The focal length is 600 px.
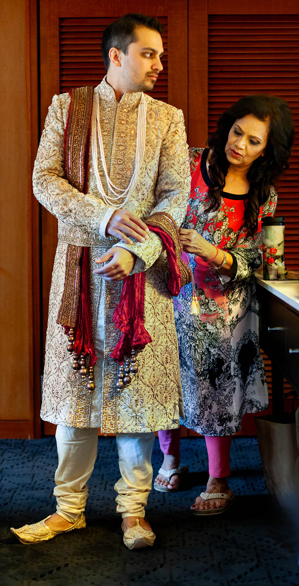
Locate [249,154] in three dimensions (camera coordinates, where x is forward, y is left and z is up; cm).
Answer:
(192, -32, 44)

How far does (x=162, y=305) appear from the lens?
1741mm

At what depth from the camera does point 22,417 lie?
8.93 ft

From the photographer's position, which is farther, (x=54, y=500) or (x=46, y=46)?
(x=46, y=46)

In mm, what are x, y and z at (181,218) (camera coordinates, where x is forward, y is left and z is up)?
(1687, -89, 209)

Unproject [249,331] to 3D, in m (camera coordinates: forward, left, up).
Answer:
(2.05, -0.34, -0.13)

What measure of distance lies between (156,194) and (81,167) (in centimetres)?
23

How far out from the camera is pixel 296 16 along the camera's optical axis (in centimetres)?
254

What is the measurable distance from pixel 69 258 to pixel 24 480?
102 cm

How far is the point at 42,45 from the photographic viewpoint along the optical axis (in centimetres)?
254

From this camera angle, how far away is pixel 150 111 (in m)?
1.72

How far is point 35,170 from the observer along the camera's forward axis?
167 centimetres

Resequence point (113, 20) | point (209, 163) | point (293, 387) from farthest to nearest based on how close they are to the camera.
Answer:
point (113, 20) → point (209, 163) → point (293, 387)

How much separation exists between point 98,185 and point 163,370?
22.0 inches

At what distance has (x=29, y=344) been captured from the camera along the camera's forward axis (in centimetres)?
267

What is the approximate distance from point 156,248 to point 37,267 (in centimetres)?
118

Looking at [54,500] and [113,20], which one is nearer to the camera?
[54,500]

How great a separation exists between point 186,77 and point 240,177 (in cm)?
78

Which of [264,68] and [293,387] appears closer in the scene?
[293,387]

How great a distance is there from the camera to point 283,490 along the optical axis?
1.91 m

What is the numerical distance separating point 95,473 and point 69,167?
1246 mm

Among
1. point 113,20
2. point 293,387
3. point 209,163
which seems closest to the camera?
point 293,387

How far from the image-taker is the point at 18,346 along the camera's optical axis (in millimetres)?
2686
